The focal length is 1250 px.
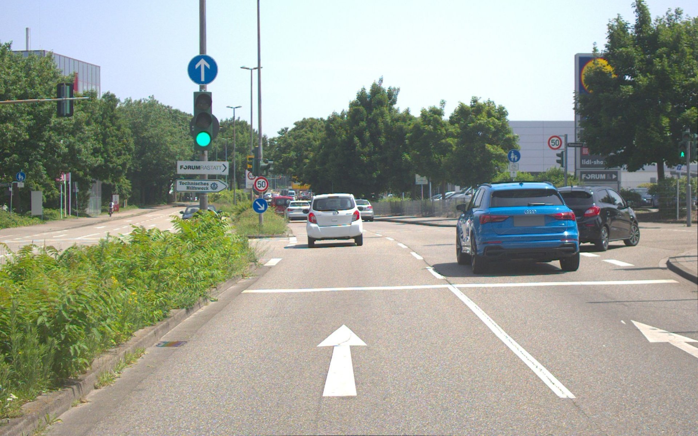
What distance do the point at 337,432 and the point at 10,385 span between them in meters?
2.13

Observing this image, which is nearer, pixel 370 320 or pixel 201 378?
pixel 201 378

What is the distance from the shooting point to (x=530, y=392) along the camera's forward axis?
9436 mm

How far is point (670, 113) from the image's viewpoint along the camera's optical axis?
4700 cm

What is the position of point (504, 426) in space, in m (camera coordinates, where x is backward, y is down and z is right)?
(-8.03, 1.36, 1.02)

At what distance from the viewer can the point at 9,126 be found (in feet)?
234

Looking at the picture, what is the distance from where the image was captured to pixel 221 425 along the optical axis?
8201 millimetres

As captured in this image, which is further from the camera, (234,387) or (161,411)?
(234,387)

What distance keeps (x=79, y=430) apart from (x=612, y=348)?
574 centimetres

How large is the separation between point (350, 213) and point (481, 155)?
106ft

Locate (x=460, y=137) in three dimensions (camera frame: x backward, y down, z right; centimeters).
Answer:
(-7895, -482, 720)

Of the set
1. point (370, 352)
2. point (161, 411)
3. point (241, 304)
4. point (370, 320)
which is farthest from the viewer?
point (241, 304)

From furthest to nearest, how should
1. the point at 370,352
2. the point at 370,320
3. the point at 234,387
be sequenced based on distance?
the point at 370,320, the point at 370,352, the point at 234,387

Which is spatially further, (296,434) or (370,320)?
(370,320)

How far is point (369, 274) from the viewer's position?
2262 cm

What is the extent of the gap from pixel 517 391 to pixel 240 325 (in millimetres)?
5416

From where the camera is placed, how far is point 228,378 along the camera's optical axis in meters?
10.2

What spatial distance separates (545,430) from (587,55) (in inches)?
2008

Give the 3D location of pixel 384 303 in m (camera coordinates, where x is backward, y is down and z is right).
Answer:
(-16.68, 1.20, 0.51)

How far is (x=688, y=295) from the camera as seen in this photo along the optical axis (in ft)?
56.2

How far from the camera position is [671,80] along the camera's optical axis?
46550 mm

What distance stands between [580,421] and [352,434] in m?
1.55

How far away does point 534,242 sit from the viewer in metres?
21.0
